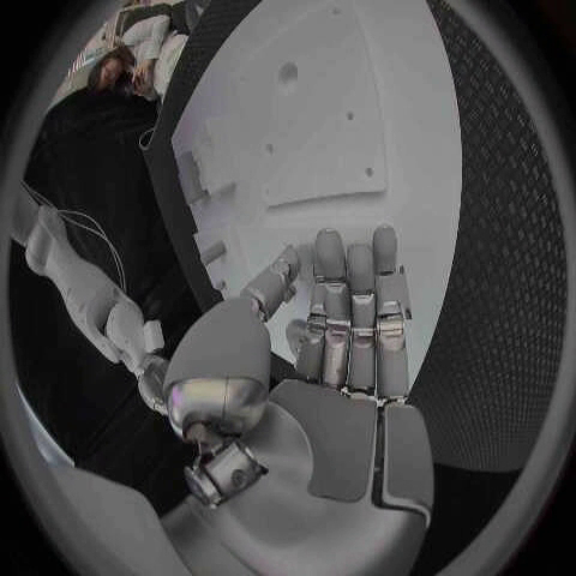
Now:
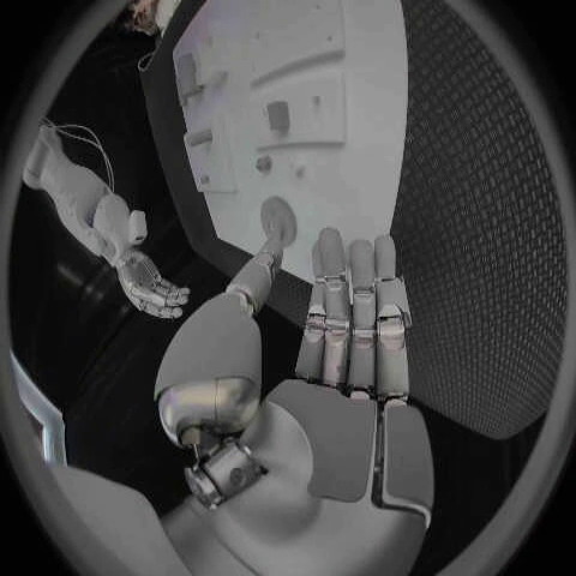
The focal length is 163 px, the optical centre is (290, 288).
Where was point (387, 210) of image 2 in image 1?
[420, 349]
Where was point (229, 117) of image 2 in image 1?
[243, 232]
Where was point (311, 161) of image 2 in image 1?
hidden
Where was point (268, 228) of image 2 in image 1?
[296, 352]
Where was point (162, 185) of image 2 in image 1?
[174, 253]
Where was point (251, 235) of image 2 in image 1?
[274, 341]
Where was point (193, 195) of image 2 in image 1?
[208, 283]
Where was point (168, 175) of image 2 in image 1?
[180, 255]
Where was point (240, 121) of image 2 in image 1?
[257, 242]
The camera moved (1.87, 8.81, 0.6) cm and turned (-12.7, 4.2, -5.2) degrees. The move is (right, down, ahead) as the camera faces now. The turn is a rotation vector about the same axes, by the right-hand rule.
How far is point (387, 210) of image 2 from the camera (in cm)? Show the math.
In image 1: (420, 349)
Lens distortion: too large to triangulate
Depth: about 13.4 cm
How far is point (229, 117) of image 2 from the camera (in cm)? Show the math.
In image 1: (243, 232)
Lens distortion: too large to triangulate
Depth: about 17.2 cm
